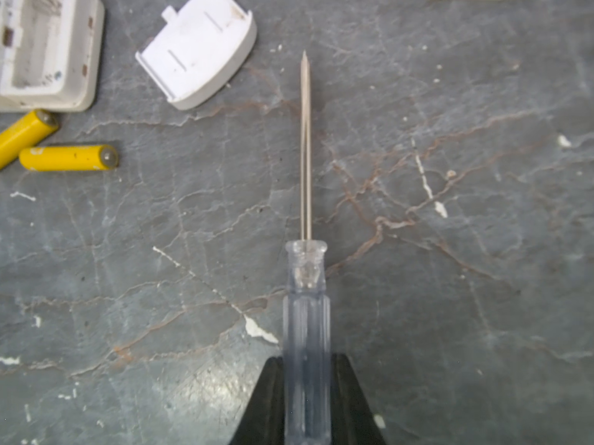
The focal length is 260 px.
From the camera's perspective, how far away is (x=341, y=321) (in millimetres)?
100

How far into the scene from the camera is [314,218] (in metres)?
0.105

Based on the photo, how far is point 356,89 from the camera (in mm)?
106

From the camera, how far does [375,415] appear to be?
9.5 cm

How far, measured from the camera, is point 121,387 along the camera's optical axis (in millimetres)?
116

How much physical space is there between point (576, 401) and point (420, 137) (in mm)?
101

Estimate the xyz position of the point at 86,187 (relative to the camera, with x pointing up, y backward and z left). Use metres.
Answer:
(0.016, -0.127, 0.101)

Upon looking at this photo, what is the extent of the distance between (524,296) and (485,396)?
0.036m

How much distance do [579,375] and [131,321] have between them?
173 millimetres

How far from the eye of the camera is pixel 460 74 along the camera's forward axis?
9.9 cm

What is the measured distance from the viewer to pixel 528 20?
9.5cm

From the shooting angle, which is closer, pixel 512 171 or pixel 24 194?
pixel 512 171

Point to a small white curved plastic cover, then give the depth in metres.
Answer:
[201,49], 0.119 metres

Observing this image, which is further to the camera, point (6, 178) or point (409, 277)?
point (6, 178)

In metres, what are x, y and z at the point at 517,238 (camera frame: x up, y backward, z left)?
(-0.006, -0.091, -0.080)

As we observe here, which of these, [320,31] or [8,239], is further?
[8,239]

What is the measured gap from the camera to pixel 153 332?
0.115 metres

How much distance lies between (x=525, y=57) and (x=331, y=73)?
0.240 ft

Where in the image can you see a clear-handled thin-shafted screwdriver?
[305, 304]
